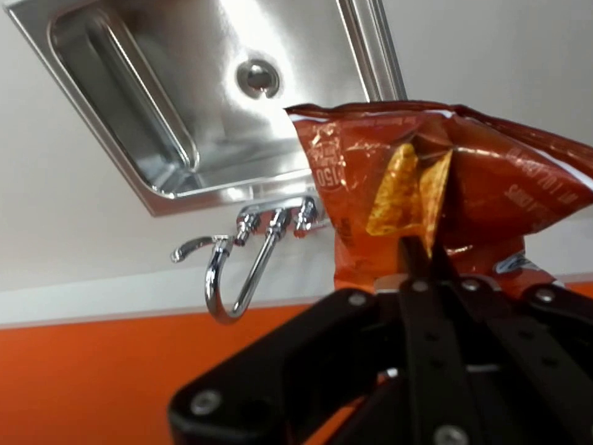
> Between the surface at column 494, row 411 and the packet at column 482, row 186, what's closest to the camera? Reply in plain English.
Between the surface at column 494, row 411 and the packet at column 482, row 186, the one closer to the camera is the surface at column 494, row 411.
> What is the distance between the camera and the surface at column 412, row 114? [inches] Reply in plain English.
The surface at column 412, row 114 lies at roughly 6.0 in from the camera.
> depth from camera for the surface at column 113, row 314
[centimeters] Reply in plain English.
Relative to the camera, the surface at column 113, row 314 sits at a depth of 83.1 cm.
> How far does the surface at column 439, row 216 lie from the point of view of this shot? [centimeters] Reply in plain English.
The camera sees the surface at column 439, row 216 at a depth of 14.4 cm.
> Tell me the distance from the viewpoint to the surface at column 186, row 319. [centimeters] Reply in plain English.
The distance from the camera to the surface at column 186, row 319 is 75.4 cm.
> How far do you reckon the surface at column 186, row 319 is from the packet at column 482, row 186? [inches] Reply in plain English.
The real-world distance between the surface at column 186, row 319 and the packet at column 482, row 186 is approximately 26.7 in.
